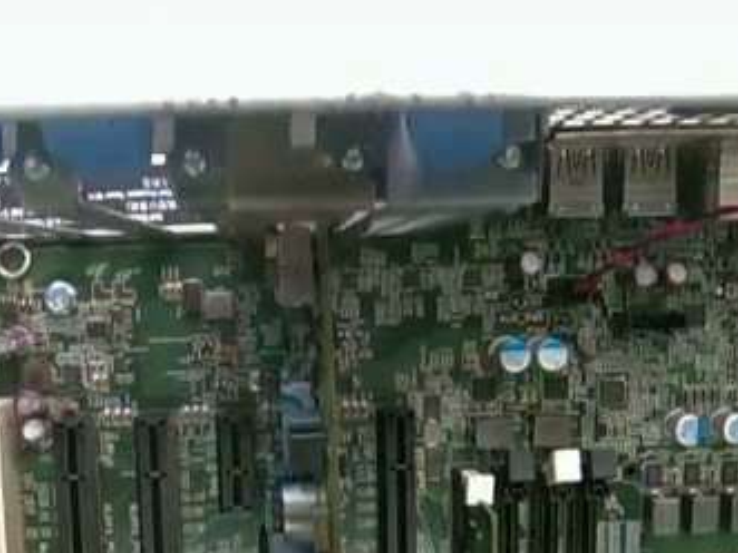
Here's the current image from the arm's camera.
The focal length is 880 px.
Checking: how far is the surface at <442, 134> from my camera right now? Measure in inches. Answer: 4.2
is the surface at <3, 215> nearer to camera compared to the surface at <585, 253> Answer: Yes
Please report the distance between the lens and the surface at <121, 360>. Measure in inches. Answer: 8.6
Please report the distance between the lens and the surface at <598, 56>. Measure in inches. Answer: 3.0
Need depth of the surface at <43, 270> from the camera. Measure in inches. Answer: 8.6
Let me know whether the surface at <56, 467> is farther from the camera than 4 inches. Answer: Yes
